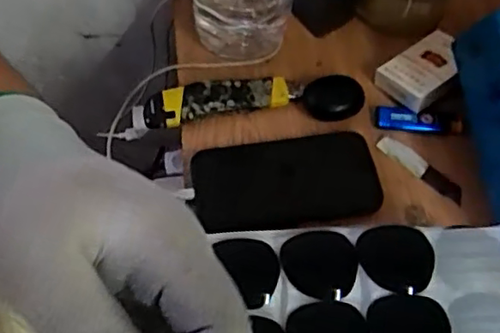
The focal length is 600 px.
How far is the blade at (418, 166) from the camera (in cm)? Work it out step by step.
Edges: (380, 138), (462, 199)
Actual span across the line of sight ≈ 9.6 cm
Span in pixels = sqrt((462 - 380)^2 + (199 - 138)^2) = 102 px
Distance from the camera = focal length * actual span / span in pixels = 600 * 9.6 / 102 = 56.5 cm
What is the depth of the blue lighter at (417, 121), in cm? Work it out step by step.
Edges: (372, 116), (463, 127)
Actual span across the line of sight ≈ 8.8 cm
Span in pixels = sqrt((463 - 372)^2 + (127 - 116)^2) = 92 px
Distance from the camera = focal length * actual span / span in pixels = 600 * 8.8 / 92 = 57.4 cm
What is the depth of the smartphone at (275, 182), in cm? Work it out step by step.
Edges: (189, 204), (379, 179)
Actual span across the line of sight ≈ 17.5 cm
Span in pixels = sqrt((379 - 189)^2 + (204 - 179)^2) = 192 px
Distance from the camera = focal length * actual span / span in pixels = 600 * 17.5 / 192 = 54.7 cm
